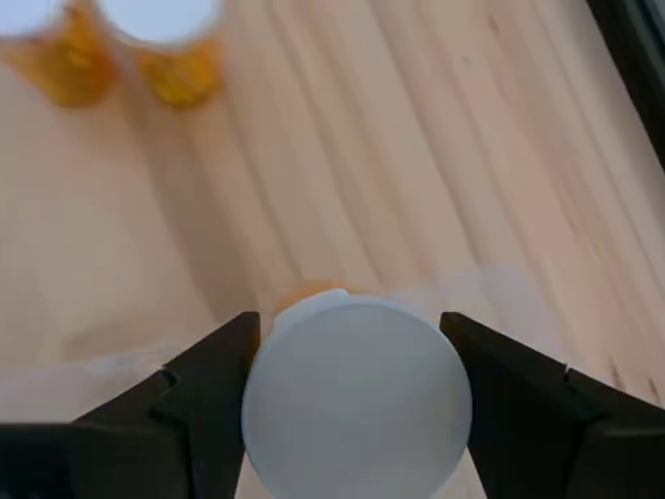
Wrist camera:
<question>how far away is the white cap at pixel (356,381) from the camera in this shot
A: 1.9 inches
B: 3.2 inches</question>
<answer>B</answer>
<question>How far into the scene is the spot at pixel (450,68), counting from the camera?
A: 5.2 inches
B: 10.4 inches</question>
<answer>B</answer>
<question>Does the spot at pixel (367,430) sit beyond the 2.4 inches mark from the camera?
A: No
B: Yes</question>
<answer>B</answer>
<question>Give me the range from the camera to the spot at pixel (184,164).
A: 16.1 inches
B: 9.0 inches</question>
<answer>B</answer>
